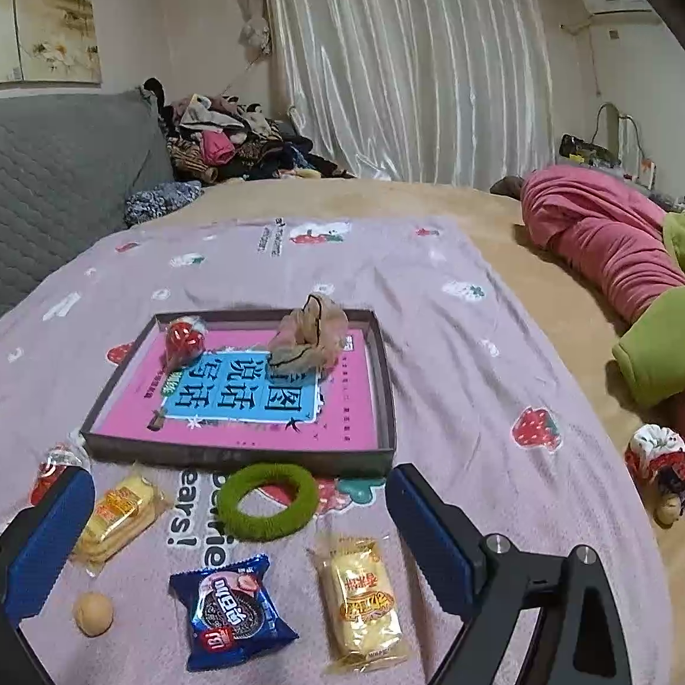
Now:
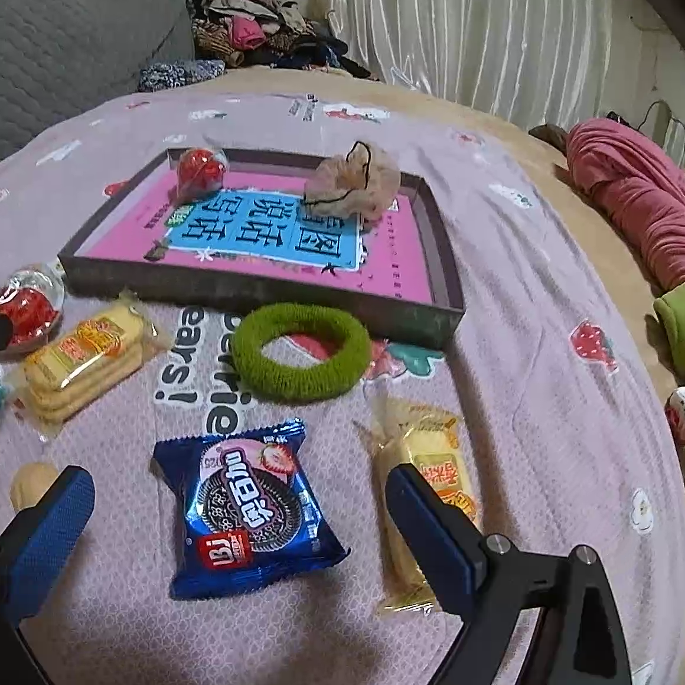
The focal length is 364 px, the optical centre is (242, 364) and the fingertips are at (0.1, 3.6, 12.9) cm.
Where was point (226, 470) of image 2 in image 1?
[215, 592]
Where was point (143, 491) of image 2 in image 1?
[165, 606]
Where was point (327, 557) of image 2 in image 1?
[284, 639]
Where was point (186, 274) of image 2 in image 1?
[180, 447]
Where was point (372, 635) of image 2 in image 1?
out of view
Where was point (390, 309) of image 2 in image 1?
[338, 457]
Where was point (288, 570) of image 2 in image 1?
[259, 649]
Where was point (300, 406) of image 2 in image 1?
[268, 542]
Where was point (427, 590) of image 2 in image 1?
[359, 656]
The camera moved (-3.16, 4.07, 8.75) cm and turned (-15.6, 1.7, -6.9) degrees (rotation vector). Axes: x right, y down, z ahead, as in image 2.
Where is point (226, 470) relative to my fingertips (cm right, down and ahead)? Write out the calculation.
In image 1: (215, 592)
Lens distortion: too large to triangulate
Depth ≈ 14.6 cm
Right of the camera ≈ -0.7 cm
Down from the camera ≈ 4.4 cm
From the fingertips = (right, down, depth) − fingertips = (-0.7, 4.4, 14.6) − (0.1, 3.6, 12.9) = (-0.8, 0.8, 1.7) cm
Would closing now pinch that exact spot? maybe
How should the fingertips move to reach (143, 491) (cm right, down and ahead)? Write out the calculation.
In image 1: (165, 606)
Lens distortion: too large to triangulate
Depth ≈ 16.5 cm
Right of the camera ≈ -4.8 cm
Down from the camera ≈ 6.2 cm
From the fingertips = (right, down, depth) − fingertips = (-4.8, 6.2, 16.5) − (0.1, 3.6, 12.9) = (-4.9, 2.6, 3.6) cm
Would closing now pinch that exact spot? no
